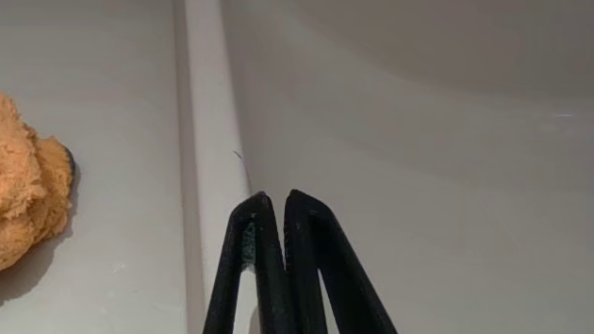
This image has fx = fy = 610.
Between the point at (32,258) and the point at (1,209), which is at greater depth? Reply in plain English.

Given the point at (32,258) and the point at (1,209), the farther one from the lens is the point at (32,258).

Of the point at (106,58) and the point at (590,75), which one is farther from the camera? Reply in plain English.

Of the point at (590,75) and the point at (106,58), the more distant from the viewpoint is the point at (590,75).

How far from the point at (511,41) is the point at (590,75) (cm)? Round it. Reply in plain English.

The estimated distance from the point at (511,41) to the point at (590,75) is 6 centimeters.

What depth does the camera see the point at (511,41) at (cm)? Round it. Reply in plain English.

Seen from the camera, the point at (511,41) lies at a depth of 43 centimeters.

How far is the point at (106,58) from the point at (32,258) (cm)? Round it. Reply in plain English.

The distance from the point at (106,58) to the point at (32,258) is 14 centimeters.

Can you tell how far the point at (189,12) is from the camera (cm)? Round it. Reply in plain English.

Seen from the camera, the point at (189,12) lies at a depth of 26 centimeters.

